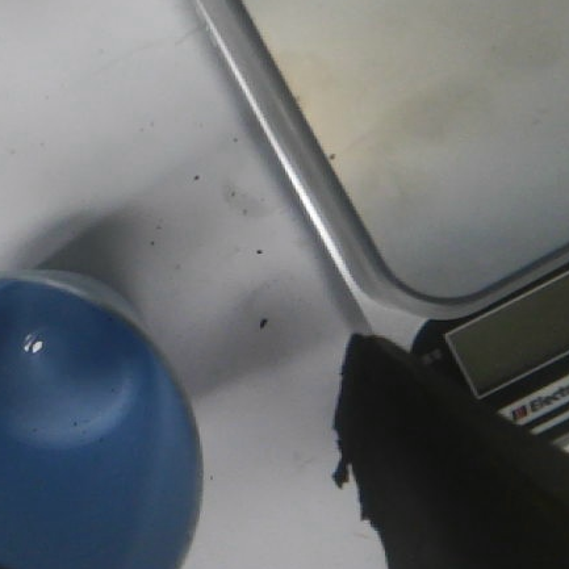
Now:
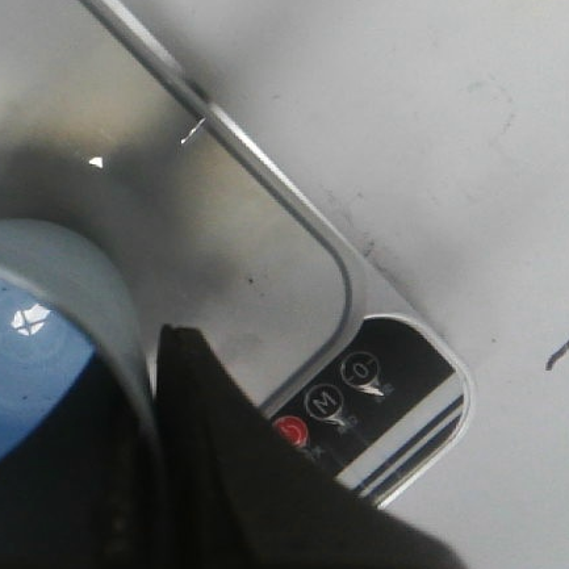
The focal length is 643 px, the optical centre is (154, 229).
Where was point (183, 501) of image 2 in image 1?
on the gripper
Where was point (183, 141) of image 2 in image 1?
out of view
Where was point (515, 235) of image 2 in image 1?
out of view
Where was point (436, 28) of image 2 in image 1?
out of view
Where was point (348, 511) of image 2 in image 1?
on the gripper
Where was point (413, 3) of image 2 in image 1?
out of view
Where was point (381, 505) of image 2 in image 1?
out of view
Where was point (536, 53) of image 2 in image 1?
out of view
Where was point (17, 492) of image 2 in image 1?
on the gripper
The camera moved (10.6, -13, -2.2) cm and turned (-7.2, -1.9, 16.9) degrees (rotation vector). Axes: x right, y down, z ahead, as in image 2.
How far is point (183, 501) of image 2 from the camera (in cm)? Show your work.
In image 1: it moves with the camera, so can't triangulate
Estimated depth ≈ 8.2 cm
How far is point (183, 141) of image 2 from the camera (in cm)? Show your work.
In image 1: out of view, so can't triangulate
Estimated depth ≈ 16.2 cm
